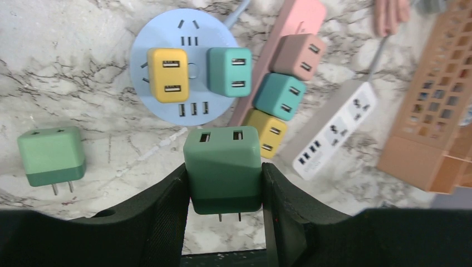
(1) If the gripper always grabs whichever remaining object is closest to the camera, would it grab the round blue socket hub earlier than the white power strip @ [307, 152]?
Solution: yes
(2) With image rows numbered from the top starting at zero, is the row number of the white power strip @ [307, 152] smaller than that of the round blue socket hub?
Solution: no
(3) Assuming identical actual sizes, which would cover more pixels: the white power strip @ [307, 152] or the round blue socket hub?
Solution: the round blue socket hub
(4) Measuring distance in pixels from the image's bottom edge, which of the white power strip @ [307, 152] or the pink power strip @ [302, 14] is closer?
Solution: the white power strip
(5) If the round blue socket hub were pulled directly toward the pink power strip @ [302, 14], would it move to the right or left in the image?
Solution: right
